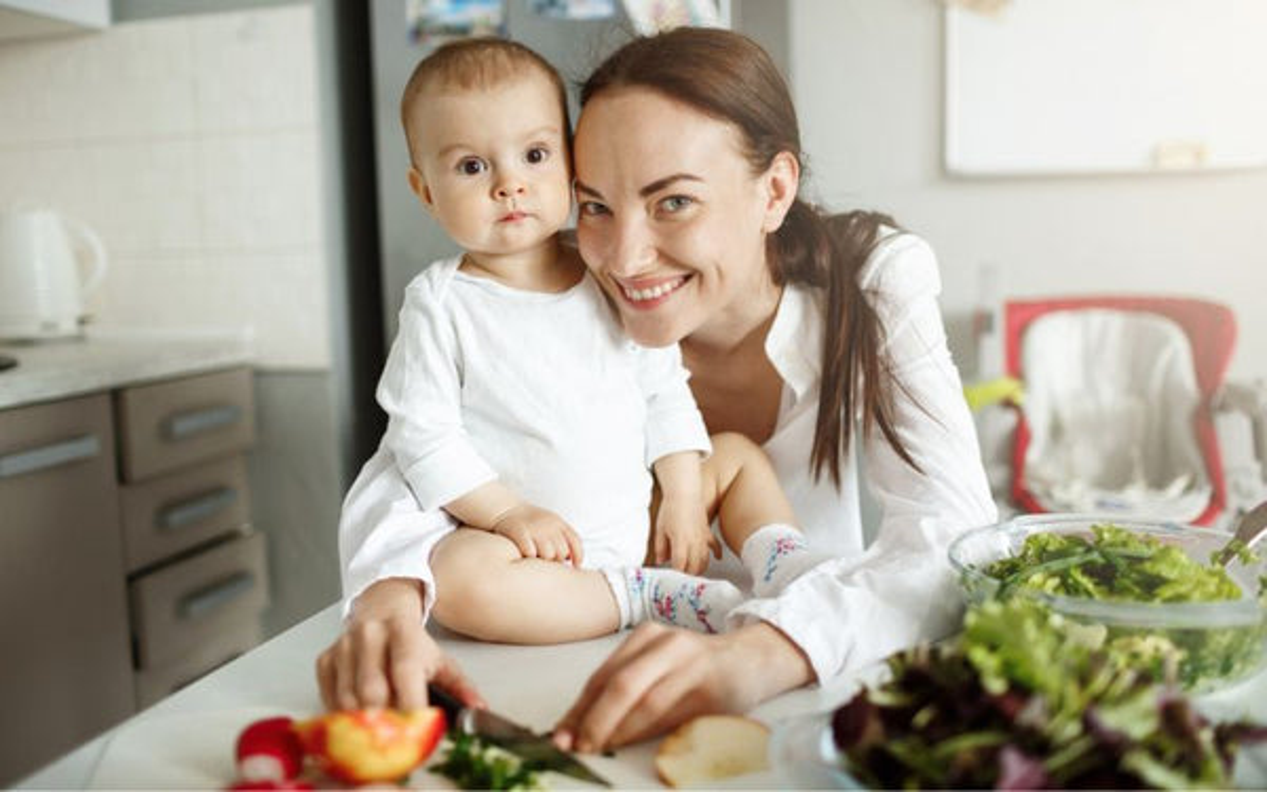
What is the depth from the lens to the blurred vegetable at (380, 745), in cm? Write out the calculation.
Opposite edges: (298, 734), (446, 727)
Real size across the view ≈ 7.1 cm
Size in pixels = √((446 − 298)² + (734 − 727)²) = 148 px
Focal length ≈ 1040 px
Distance from the camera = focal length × real size / size in pixels = 1040 × 7.1 / 148 = 49.9 cm
